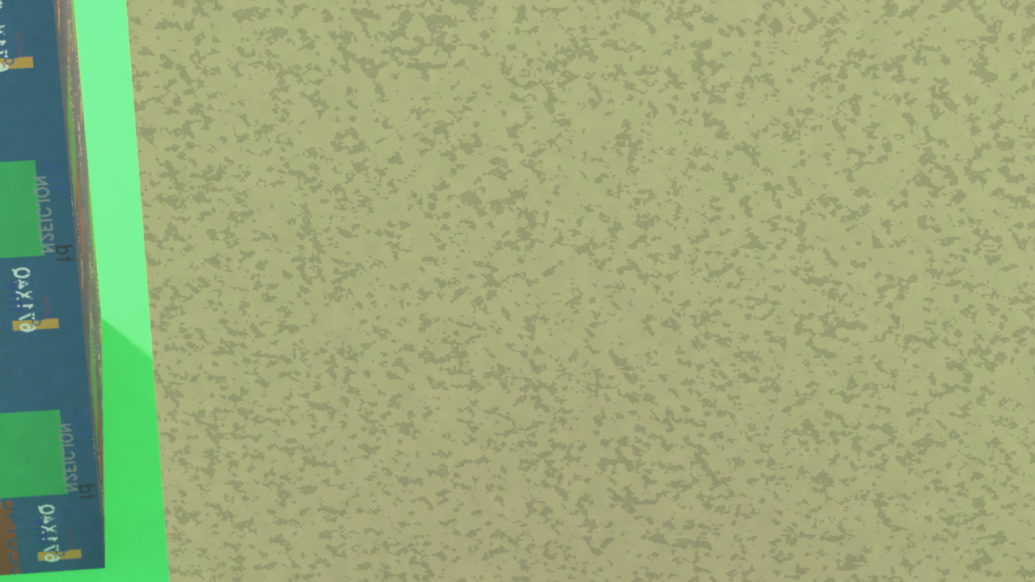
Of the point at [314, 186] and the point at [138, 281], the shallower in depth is the point at [314, 186].
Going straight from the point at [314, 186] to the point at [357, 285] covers 2 cm.
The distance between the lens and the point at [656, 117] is 40 cm.
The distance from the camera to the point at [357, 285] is 42 cm.
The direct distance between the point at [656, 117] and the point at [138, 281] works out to 22 cm.
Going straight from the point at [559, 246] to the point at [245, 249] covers 4 cm.
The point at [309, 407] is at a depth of 44 cm.
